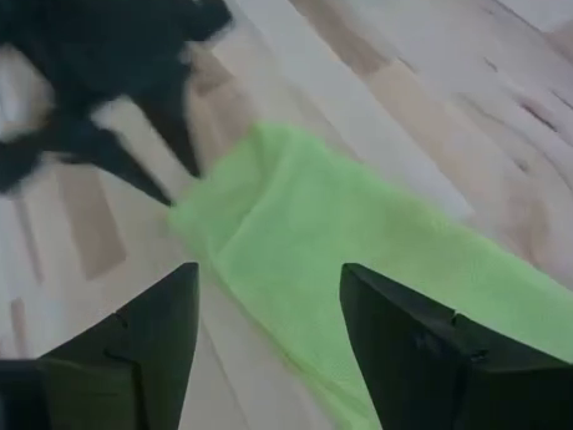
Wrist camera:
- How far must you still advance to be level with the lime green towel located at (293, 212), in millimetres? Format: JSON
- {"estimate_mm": 217}
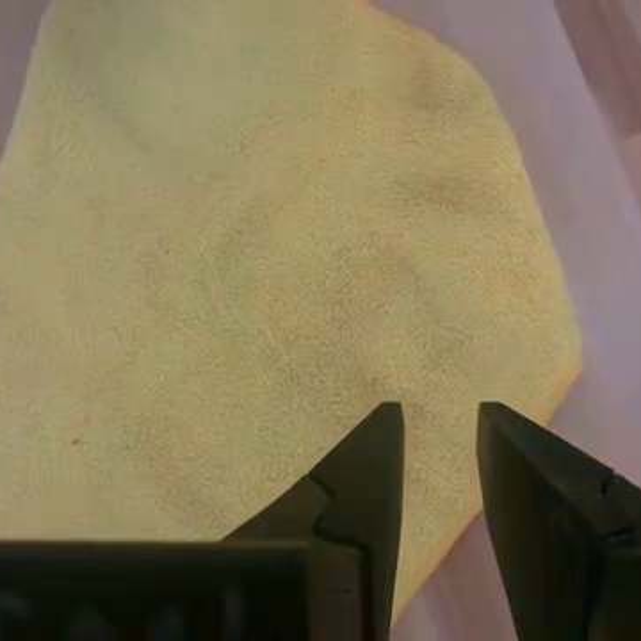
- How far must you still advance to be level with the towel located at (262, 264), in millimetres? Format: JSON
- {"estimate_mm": 144}
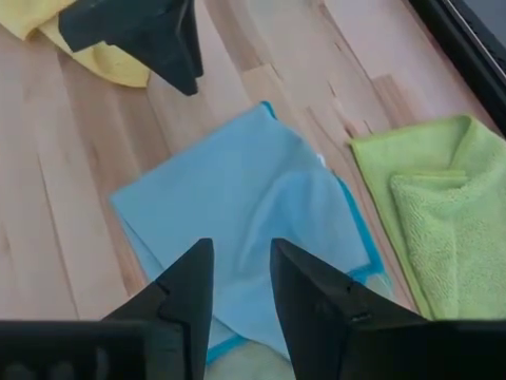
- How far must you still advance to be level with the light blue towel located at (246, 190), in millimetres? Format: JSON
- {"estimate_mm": 205}
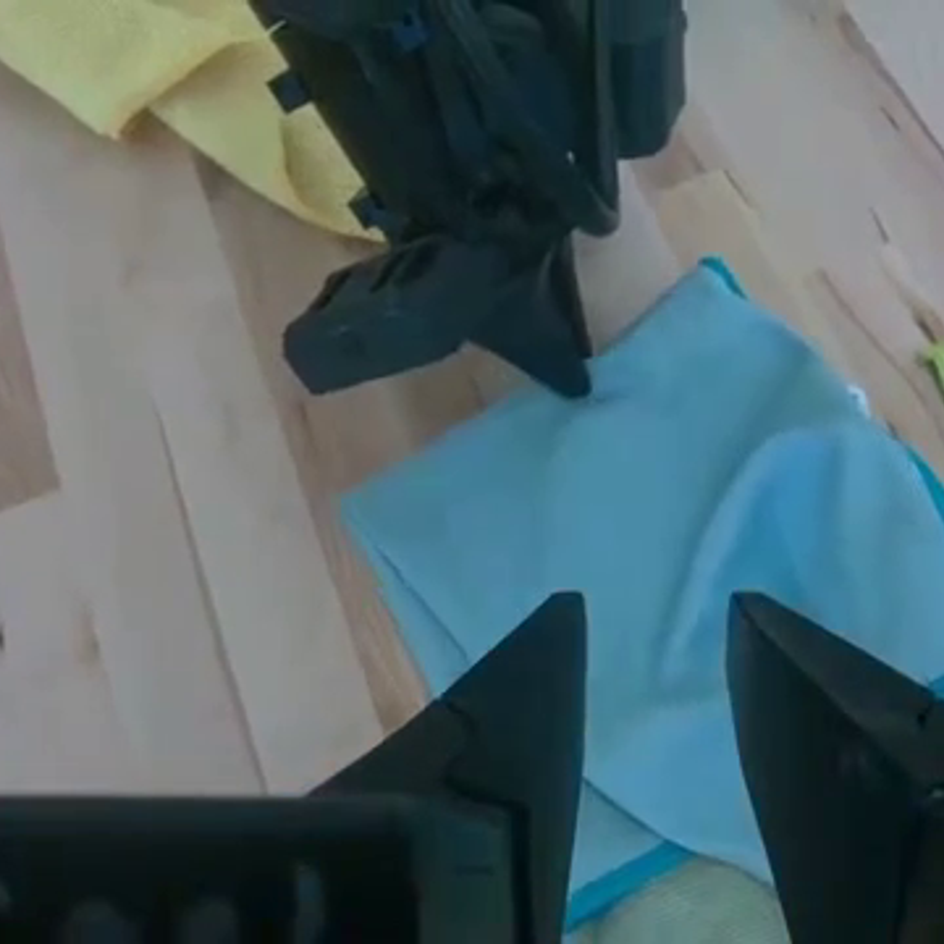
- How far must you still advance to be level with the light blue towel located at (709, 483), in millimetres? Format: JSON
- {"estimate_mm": 199}
